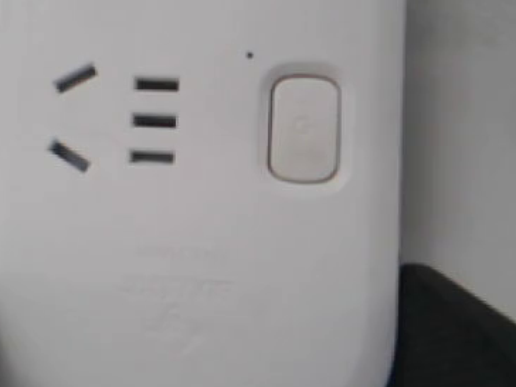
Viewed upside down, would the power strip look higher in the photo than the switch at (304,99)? yes
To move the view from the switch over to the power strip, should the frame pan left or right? left
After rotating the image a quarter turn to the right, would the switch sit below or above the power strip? below
